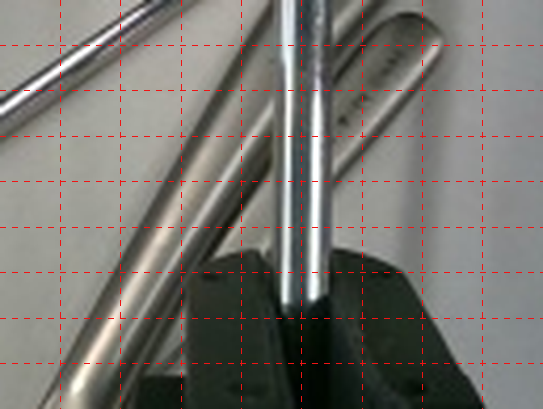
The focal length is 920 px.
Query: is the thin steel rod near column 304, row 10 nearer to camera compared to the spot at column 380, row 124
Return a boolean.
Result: true
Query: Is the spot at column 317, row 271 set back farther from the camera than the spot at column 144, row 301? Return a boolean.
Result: false
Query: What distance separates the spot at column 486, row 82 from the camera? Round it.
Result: 0.17 metres
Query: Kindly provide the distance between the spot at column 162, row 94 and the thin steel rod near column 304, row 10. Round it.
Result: 0.08 metres
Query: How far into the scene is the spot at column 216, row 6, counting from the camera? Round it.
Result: 0.18 metres
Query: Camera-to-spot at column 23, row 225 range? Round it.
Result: 0.16 metres
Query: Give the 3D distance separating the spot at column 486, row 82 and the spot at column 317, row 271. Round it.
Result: 0.09 metres
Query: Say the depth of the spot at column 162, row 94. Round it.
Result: 0.17 metres
